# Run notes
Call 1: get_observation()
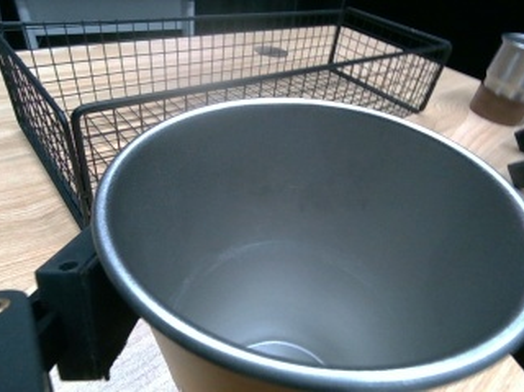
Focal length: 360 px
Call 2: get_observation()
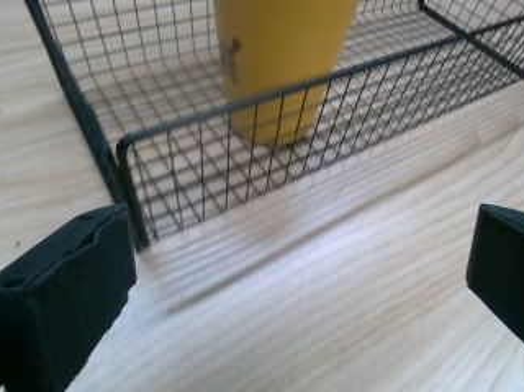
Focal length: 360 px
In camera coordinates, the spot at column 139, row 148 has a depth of 22.2 cm.
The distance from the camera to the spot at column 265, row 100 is 14.1 cm.
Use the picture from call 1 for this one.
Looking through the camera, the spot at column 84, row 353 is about 6.9 cm away.
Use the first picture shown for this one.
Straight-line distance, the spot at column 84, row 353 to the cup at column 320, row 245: 8.1 cm.
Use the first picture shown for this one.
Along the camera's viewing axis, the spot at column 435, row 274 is 9.1 cm out.
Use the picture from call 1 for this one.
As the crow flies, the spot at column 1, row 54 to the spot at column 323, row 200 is 24.4 cm.
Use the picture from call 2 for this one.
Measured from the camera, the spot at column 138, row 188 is 20.6 cm away.
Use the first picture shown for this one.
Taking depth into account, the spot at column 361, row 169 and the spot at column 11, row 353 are 9.3 cm apart.
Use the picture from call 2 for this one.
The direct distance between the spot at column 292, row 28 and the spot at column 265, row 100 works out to 4.3 cm.
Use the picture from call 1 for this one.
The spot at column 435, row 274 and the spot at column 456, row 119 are 37.8 cm apart.
